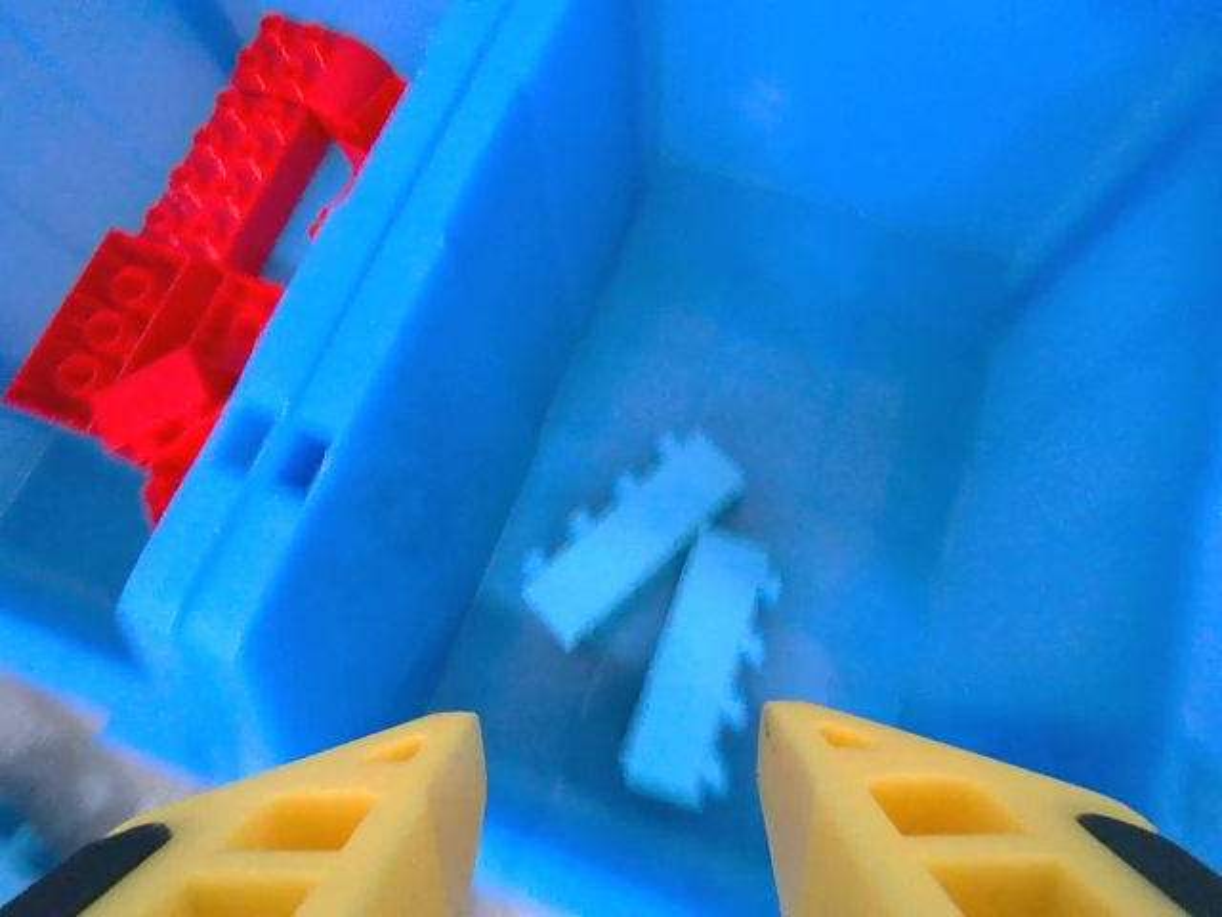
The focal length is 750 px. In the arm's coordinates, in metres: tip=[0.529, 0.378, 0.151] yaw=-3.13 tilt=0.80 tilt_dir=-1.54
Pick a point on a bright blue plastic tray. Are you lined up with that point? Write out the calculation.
Bright blue plastic tray: at (382, 440)
Where the gripper would land, going straight down: (633, 741)
Gap right in the image ~ -0.042 m
Gap up in the image ~ 0.051 m
Image right, in the arm's axes = (cos(yaw), sin(yaw)) = (cos(-3.13), sin(-3.13)) = (-1.000, -0.012)
Image up, in the arm's axes = (-sin(yaw), cos(yaw)) = (0.012, -1.000)
Move = gap right * image right + gap up * image up = -0.042 * (-1.000, -0.012) + 0.051 * (0.012, -1.000) = (0.043, -0.050) m
Goal = tip + move = (0.529, 0.378) + (0.043, -0.050) = (0.572, 0.328) m
Distance to move = sqrt(0.043**2 + (-0.050)**2) = 0.066 m
Lined up (within 0.02 m)? 0.066 >= 0.02, so no
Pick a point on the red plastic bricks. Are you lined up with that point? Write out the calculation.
Red plastic bricks: at (172, 325)
Where the gripper would land, going straight down: (633, 741)
Gap right in the image ~ -0.140 m
Gap up in the image ~ 0.124 m
Image right, in the arm's axes = (cos(yaw), sin(yaw)) = (cos(-3.13), sin(-3.13)) = (-1.000, -0.012)
Image up, in the arm's axes = (-sin(yaw), cos(yaw)) = (0.012, -1.000)
Move = gap right * image right + gap up * image up = -0.140 * (-1.000, -0.012) + 0.124 * (0.012, -1.000) = (0.141, -0.122) m
Goal = tip + move = (0.529, 0.378) + (0.141, -0.122) = (0.670, 0.256) m
Distance to move = sqrt(0.141**2 + (-0.122)**2) = 0.186 m
Lined up (within 0.02 m)? 0.186 >= 0.02, so no
